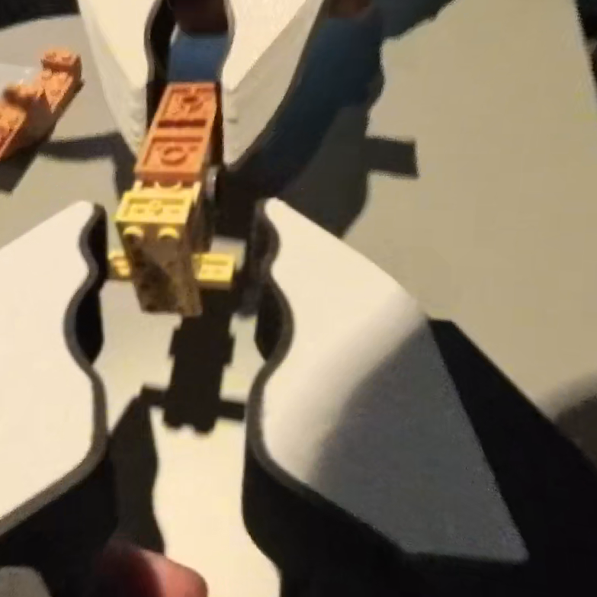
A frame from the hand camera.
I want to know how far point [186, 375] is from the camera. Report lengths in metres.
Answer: 0.190
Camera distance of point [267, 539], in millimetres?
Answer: 78
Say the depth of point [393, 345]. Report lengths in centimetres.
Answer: 9.3
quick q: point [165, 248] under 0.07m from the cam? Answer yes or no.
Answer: No
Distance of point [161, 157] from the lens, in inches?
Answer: 5.6
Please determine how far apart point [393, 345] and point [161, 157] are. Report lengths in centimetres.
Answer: 7.8
